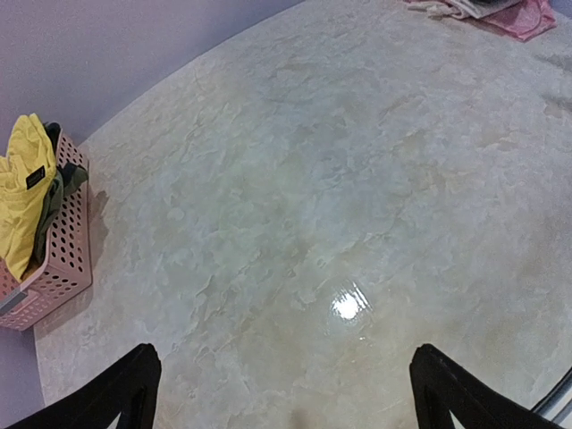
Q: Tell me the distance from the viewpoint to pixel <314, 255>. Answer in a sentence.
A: The distance between the lens and pixel <314, 255> is 10.8 in.
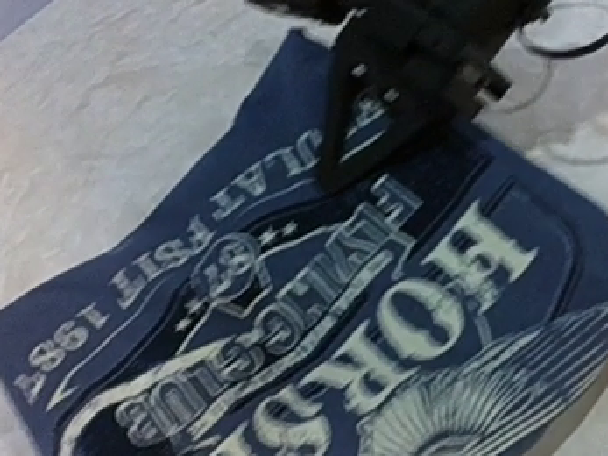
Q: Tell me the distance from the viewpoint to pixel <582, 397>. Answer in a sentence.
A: The distance between the lens and pixel <582, 397> is 9.2 in.
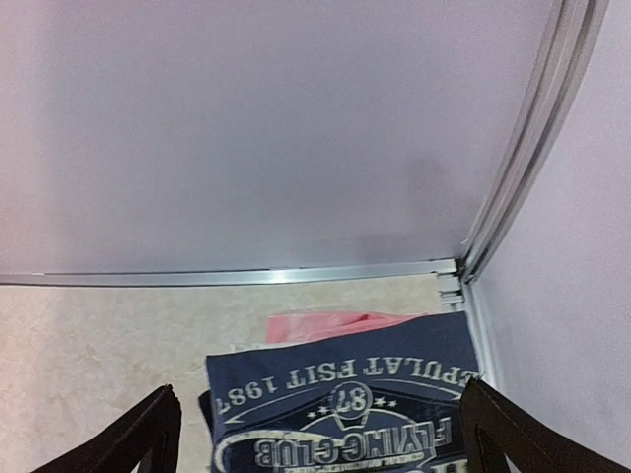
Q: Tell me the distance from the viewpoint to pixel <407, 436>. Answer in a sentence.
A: The distance between the lens and pixel <407, 436> is 9.8 in.
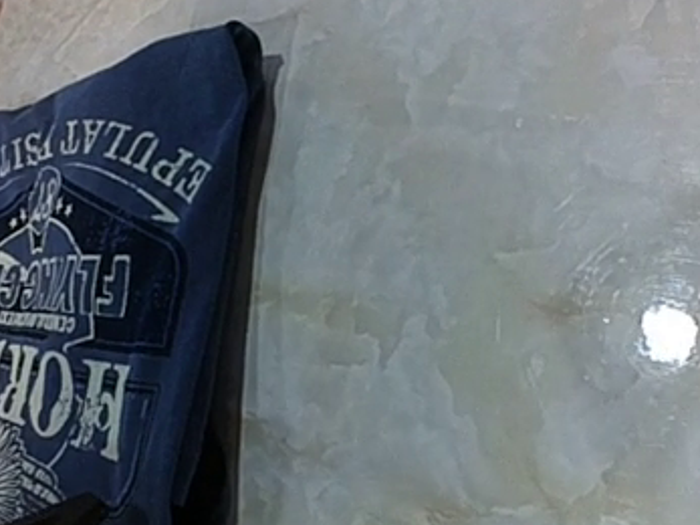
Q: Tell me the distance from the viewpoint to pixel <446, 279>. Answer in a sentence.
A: The distance between the lens and pixel <446, 279> is 8.7 in.
